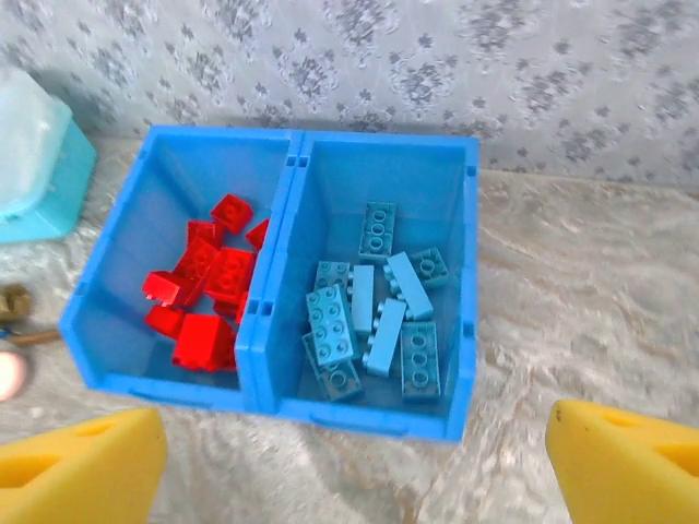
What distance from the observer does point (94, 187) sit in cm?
52.7

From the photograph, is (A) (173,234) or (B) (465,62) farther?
(A) (173,234)

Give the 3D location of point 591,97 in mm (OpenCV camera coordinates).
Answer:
(226, -155, 397)

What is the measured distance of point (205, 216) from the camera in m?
0.476

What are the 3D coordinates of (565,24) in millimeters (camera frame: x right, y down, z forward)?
(174, -194, 343)

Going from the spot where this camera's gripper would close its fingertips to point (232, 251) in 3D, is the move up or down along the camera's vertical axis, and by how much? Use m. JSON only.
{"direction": "up", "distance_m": 0.046}

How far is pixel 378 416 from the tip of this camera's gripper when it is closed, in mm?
241

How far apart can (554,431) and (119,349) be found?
371mm

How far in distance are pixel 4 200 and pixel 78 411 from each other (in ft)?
0.731

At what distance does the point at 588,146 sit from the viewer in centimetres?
44.8

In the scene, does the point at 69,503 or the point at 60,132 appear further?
the point at 60,132

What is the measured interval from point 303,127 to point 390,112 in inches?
4.26

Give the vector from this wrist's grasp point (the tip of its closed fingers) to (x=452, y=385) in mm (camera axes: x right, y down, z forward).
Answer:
(70, 51, 205)

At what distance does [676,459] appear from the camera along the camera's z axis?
0.070 metres

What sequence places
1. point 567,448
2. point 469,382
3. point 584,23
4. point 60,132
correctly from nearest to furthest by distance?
point 567,448 < point 469,382 < point 584,23 < point 60,132

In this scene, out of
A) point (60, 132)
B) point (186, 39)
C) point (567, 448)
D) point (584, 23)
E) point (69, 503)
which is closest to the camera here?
point (69, 503)

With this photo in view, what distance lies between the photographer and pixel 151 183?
392 millimetres

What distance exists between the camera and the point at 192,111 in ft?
1.691

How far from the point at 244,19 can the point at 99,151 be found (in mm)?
292

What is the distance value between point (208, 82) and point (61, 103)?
0.174 metres

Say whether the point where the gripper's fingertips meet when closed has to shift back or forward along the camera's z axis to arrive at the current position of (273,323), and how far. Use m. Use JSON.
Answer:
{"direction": "forward", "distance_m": 0.212}

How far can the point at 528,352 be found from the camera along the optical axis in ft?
1.267

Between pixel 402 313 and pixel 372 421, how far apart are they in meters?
0.099

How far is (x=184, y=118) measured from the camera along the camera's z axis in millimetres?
528

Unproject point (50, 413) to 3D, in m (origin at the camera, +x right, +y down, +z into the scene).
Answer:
(-0.284, 0.143, 0.400)

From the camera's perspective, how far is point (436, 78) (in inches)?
16.17

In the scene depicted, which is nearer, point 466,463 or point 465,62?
point 466,463
